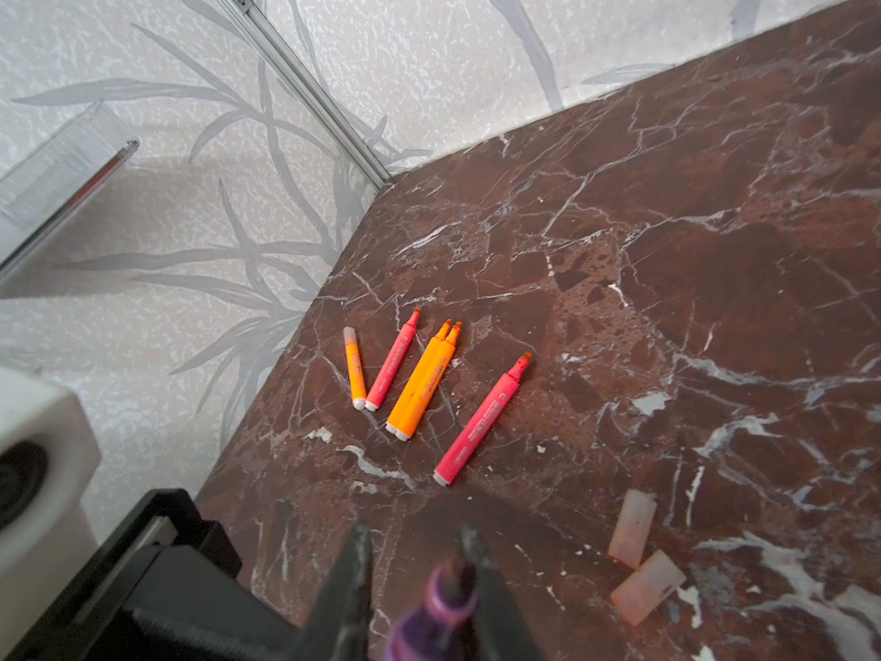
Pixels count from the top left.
How should the gripper move laterally to back off from the pink pen @ [506, 388]: to the right or to the left?
Options: right | left
left
Depth from the camera, the pink pen @ [506, 388] as reference: is the purple pen @ [447, 589] farther or closer?
Options: closer | farther
closer
